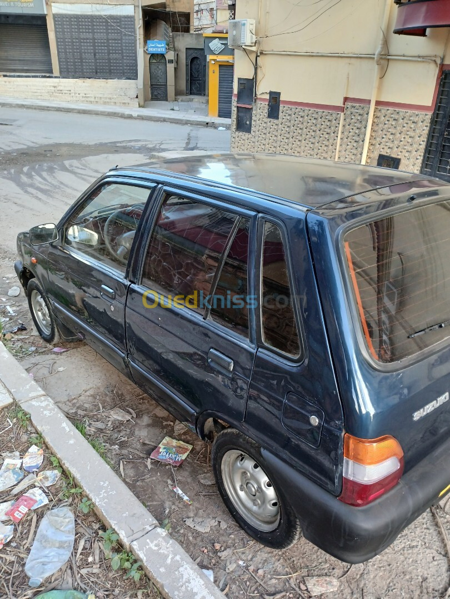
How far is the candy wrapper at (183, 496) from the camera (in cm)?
279.9
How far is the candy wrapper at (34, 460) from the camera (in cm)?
292.2
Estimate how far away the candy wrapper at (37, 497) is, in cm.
266.8
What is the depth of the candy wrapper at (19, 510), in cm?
259.8
